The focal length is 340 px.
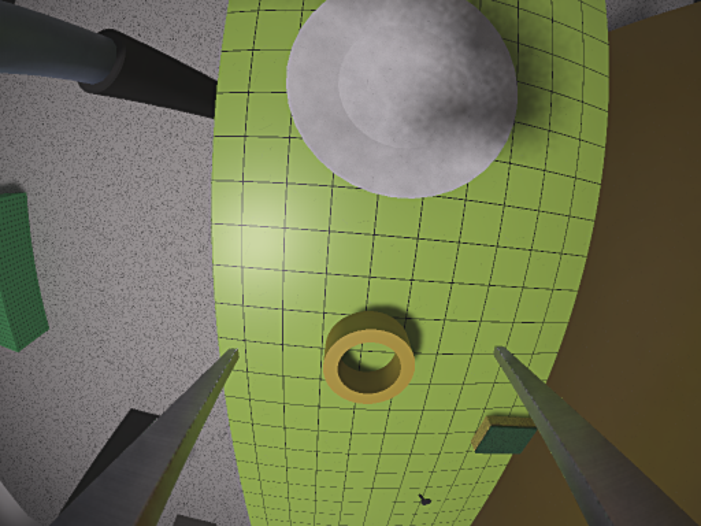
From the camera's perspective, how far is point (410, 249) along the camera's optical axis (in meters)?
0.398

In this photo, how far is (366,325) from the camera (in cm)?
38.5

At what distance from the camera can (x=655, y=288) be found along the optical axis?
17.08 inches

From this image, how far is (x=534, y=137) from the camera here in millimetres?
356

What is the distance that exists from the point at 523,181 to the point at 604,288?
41.1 cm

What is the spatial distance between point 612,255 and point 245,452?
0.796m

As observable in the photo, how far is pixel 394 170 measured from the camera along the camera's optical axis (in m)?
0.358

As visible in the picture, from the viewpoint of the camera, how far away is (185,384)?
1427 mm

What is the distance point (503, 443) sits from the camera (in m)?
0.465

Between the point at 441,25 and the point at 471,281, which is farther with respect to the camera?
the point at 471,281

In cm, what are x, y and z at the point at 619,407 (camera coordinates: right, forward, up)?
(52.0, 47.4, -27.9)

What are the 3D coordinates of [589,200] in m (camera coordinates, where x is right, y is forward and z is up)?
(0.324, 0.379, 0.084)

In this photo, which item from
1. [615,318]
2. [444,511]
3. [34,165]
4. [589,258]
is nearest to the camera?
[615,318]

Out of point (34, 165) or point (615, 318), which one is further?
point (34, 165)

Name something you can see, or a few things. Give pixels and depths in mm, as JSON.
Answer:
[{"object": "plate", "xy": [401, 93], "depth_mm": 340}, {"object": "sponge", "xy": [503, 434], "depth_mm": 459}]

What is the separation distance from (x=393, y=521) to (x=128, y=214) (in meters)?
1.385

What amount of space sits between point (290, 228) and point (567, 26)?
0.451 metres

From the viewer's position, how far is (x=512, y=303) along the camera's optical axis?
42.2cm
